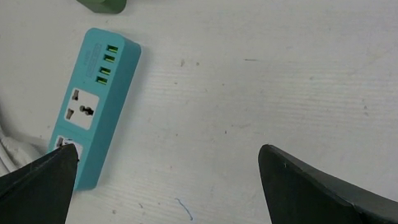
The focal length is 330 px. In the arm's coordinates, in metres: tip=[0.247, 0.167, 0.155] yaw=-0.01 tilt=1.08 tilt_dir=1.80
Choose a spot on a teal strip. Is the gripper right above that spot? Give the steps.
Teal strip: at (97, 105)
Spot straight below the gripper: (237, 158)
Offset right in the image ≈ -0.122 m
Offset up in the image ≈ 0.050 m
Image right, in the arm's axes = (cos(yaw), sin(yaw)) = (cos(-0.01), sin(-0.01)) = (1.000, -0.010)
Image up, in the arm's axes = (-sin(yaw), cos(yaw)) = (0.010, 1.000)
Move = offset right × image right + offset up × image up = -0.122 × (1.000, -0.010) + 0.050 × (0.010, 1.000) = (-0.121, 0.051) m
Goal = tip + move = (0.247, 0.167) + (-0.121, 0.051) = (0.126, 0.218) m
Distance to move = √((-0.121)² + 0.051²) = 0.131 m
Lined up (within 0.02 m)? 0.131 ≥ 0.02, so no
